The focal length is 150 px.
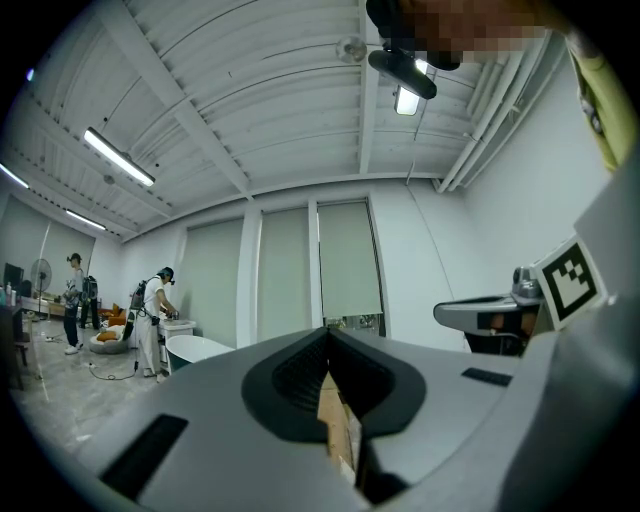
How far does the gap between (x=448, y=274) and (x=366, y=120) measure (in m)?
1.929

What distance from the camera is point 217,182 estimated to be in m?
1.924

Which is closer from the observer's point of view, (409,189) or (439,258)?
(439,258)

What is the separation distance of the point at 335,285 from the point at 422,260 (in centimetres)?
111.1

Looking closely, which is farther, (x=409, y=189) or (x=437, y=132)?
(x=409, y=189)

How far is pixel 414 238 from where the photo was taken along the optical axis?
1709 mm

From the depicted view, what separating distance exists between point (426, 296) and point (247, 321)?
2167 mm

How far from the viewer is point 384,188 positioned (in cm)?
195.4

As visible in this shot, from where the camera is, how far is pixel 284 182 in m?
1.916

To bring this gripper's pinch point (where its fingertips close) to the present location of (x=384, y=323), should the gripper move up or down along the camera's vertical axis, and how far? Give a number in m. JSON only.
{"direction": "down", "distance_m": 0.785}

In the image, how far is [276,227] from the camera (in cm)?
216.9

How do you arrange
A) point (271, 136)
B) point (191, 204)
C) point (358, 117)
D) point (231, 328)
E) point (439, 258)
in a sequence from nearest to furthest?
1. point (358, 117)
2. point (271, 136)
3. point (439, 258)
4. point (231, 328)
5. point (191, 204)

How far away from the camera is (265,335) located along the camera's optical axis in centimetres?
175.2

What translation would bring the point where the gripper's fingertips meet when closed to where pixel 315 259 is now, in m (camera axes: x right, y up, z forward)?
(-0.089, -0.009, 1.746)

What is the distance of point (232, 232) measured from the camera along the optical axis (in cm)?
224.9

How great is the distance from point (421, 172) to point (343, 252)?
1575 millimetres

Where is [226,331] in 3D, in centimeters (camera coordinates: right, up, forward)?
(-134.6, -108.9, 178.5)

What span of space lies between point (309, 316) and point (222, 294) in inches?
52.64

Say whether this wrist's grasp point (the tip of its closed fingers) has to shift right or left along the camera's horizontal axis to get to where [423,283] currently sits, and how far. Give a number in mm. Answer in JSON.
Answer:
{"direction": "right", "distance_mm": 1172}

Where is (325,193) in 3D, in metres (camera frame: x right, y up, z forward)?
(0.048, 0.860, 2.039)

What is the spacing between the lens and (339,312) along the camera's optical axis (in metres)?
1.757

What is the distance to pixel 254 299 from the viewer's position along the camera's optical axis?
6.061 feet

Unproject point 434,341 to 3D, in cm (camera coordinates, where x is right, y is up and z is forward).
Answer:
(128.8, -100.1, 135.2)

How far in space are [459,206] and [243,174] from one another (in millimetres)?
3189

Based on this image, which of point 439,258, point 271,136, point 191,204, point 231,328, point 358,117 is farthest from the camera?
point 191,204

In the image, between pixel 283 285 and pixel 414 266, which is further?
pixel 283 285

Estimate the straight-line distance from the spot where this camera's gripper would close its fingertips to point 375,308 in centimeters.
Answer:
182.9
